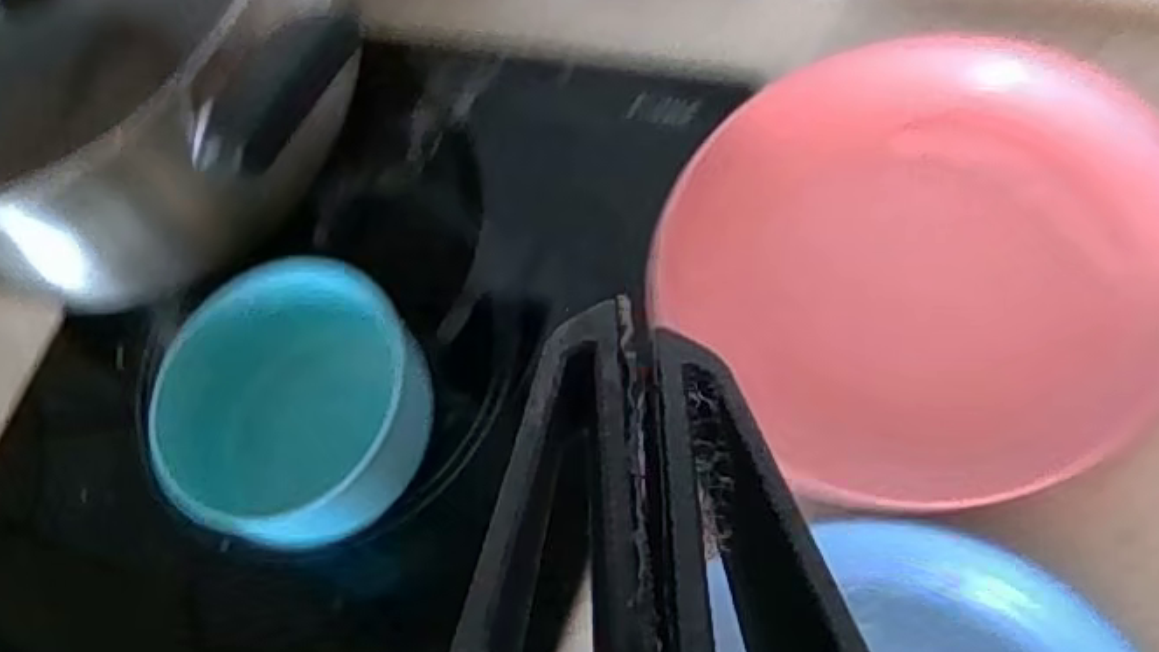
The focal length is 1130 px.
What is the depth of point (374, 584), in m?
0.465
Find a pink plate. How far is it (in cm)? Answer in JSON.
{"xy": [936, 243], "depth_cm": 44.3}
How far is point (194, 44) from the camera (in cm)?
44.0
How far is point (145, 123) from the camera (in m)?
0.419
